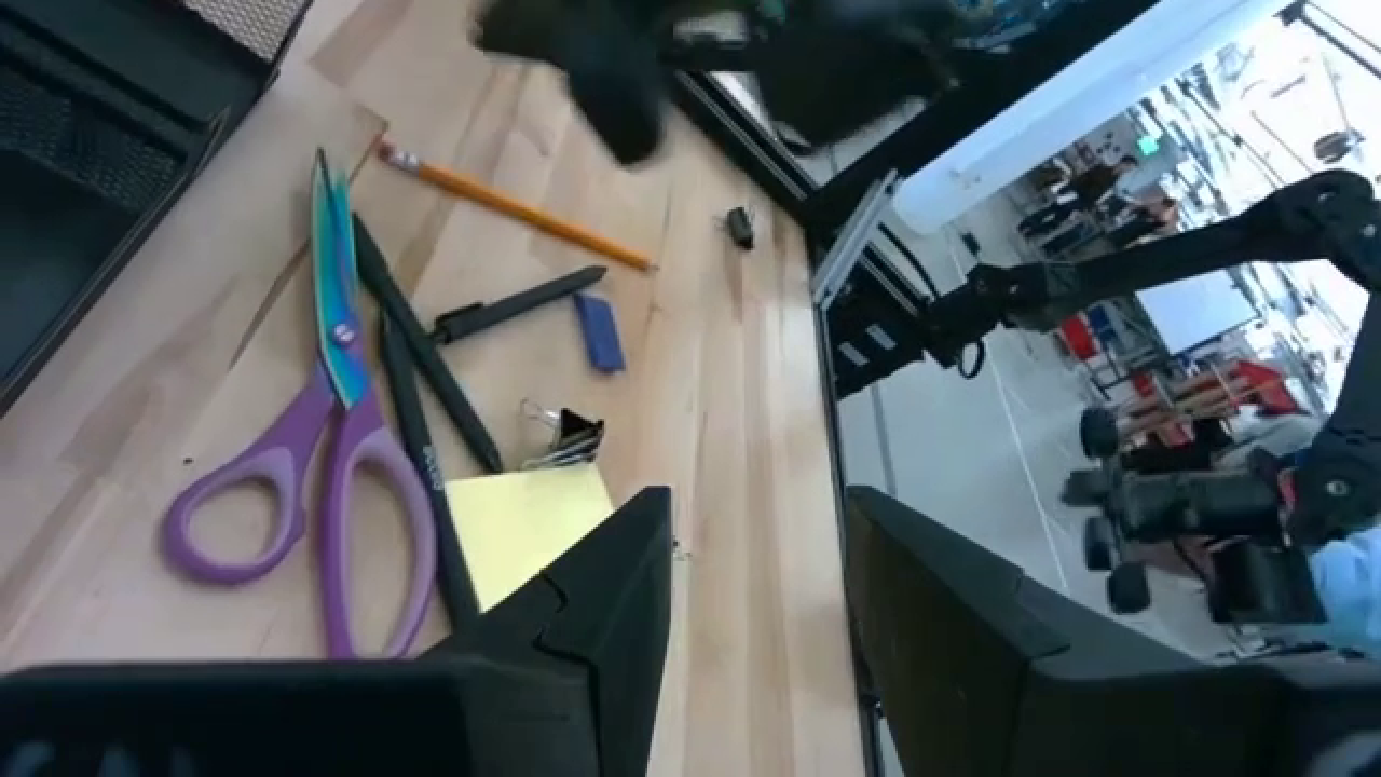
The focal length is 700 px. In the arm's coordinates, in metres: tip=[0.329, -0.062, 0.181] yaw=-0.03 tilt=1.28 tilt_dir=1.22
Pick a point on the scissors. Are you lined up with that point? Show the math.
Scissors: pixel (333, 536)
Going straight down, the gripper lands at: (280, 776)
Error right in the image: about -0.015 m (measured parallel to the ground, though from here the point appears right of the landing spot)
Error up in the image: about 0.069 m
Image right, in the arm's axes = (cos(yaw), sin(yaw)) = (cos(-0.03), sin(-0.03)) = (1.000, -0.030)
Image up, in the arm's axes = (-sin(yaw), cos(yaw)) = (0.030, 1.000)
Move = error right * image right + error up * image up = -0.015 * (1.000, -0.030) + 0.069 * (0.030, 1.000) = (-0.013, 0.069) m
Goal = tip + move = (0.329, -0.062) + (-0.013, 0.069) = (0.316, 0.007) m
Length of the move = sqrt((-0.013)^2 + 0.069^2) = 0.070 m
Lined up (within 0.02 m)? 0.070 >= 0.02, so no
